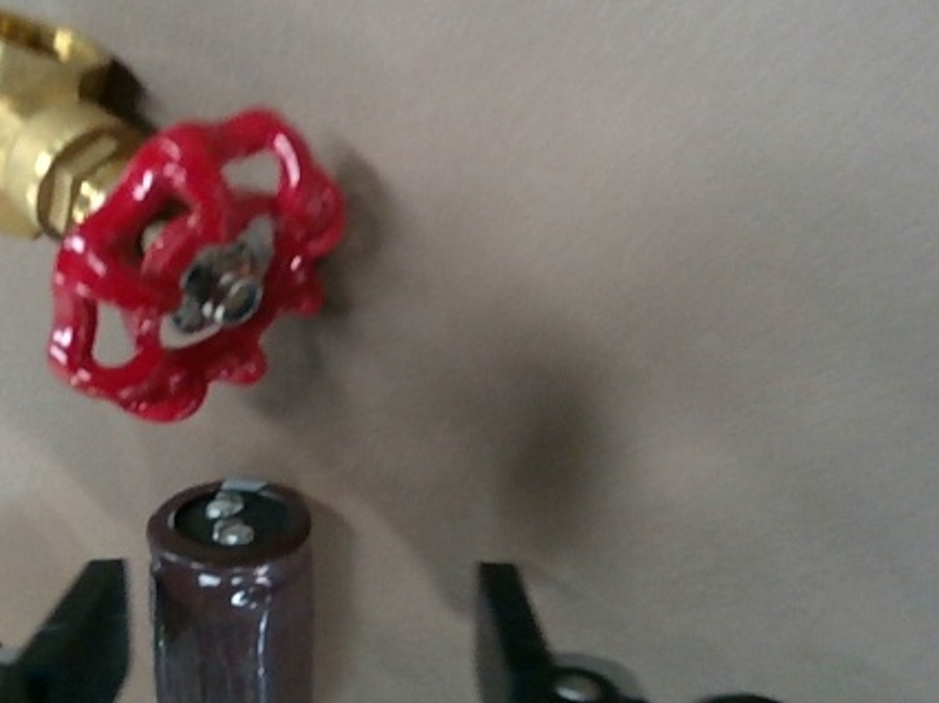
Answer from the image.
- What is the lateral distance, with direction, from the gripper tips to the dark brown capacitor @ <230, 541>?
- left by 1.1 cm
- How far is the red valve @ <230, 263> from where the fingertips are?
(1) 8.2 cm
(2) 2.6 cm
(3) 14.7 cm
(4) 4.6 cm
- 1
